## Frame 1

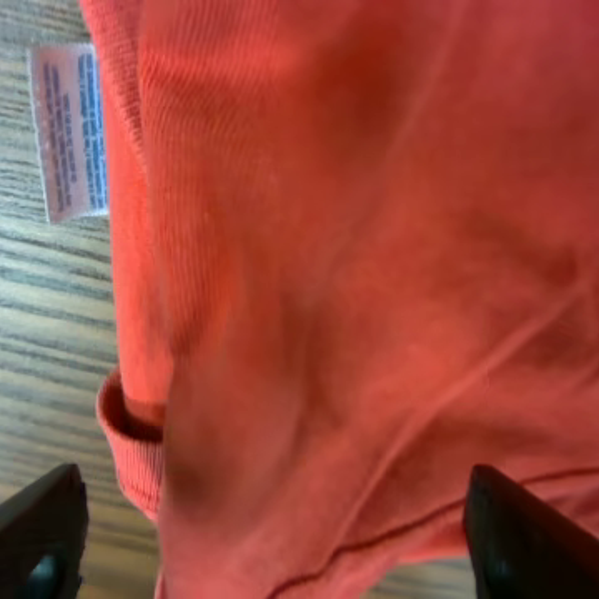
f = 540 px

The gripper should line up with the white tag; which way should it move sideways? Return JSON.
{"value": "left"}
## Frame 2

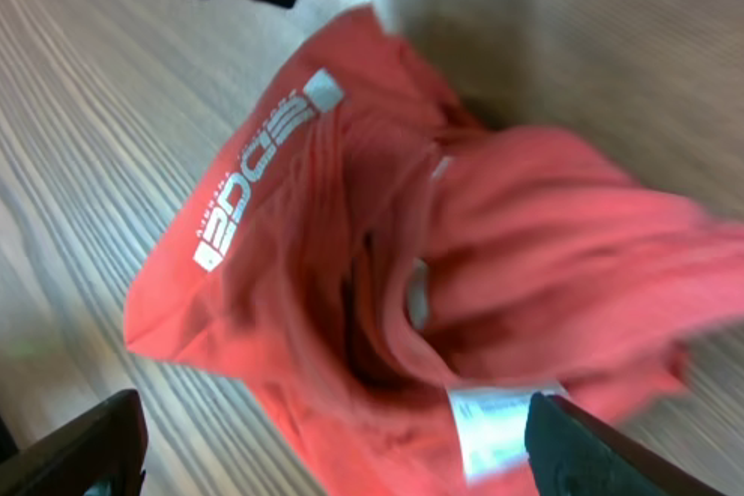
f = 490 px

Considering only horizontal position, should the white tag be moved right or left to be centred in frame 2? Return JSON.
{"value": "left"}
